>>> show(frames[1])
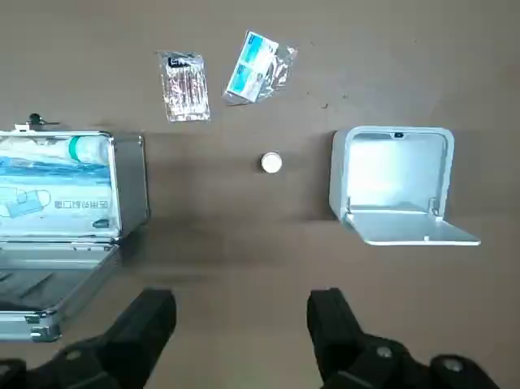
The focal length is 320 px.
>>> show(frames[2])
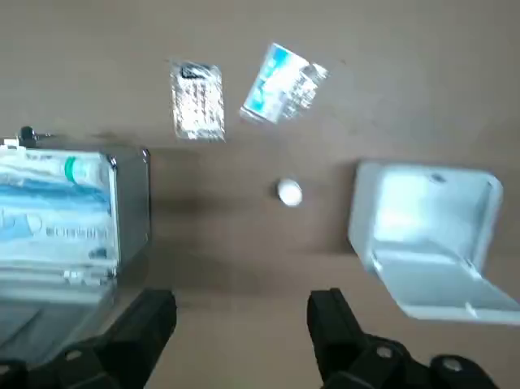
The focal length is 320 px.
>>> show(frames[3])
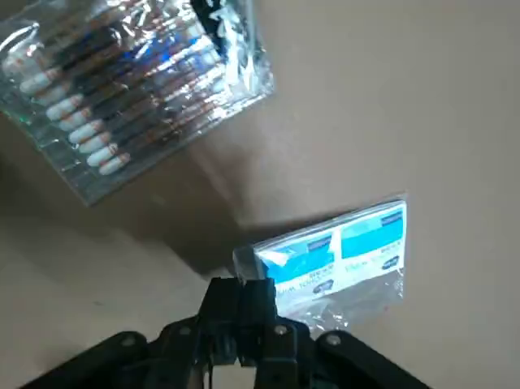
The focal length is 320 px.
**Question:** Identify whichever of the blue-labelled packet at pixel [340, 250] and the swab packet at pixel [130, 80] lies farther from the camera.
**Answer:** blue-labelled packet

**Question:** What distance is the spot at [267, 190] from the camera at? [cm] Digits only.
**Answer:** 17.3

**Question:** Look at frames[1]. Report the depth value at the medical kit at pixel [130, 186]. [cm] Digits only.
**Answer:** 49.0

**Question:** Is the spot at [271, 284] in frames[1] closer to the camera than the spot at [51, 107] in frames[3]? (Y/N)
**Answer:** N.

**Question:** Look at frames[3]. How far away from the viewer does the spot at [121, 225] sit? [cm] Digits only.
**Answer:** 16.3

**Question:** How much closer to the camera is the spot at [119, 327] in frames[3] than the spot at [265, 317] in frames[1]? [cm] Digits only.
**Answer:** 42.7

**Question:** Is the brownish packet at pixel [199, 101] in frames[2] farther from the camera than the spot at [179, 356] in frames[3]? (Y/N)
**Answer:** Y.

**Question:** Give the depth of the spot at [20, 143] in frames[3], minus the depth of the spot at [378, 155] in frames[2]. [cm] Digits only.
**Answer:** -35.9

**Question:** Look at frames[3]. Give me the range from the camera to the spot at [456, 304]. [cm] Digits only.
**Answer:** 25.0

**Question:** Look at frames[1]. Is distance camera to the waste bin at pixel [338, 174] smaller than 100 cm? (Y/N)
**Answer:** Y.

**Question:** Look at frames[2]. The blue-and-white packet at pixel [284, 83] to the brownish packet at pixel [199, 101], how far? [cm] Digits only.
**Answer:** 13.1

